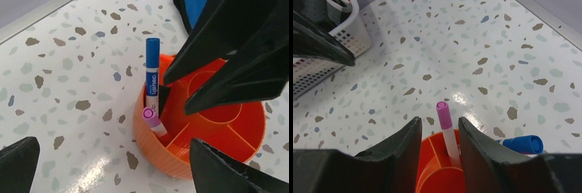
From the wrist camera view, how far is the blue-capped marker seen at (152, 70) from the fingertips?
14.9 cm

